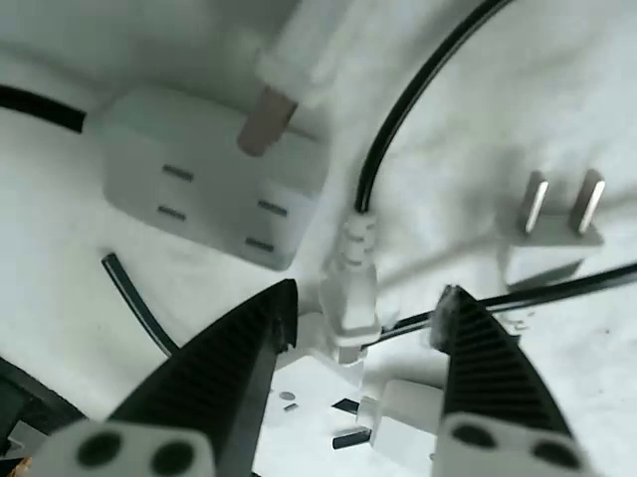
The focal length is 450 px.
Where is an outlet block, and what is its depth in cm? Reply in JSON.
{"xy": [214, 190], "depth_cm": 9.8}
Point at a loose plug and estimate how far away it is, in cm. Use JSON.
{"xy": [552, 249], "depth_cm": 10.4}
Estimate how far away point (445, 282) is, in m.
0.133
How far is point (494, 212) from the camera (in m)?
0.114
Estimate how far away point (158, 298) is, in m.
0.156
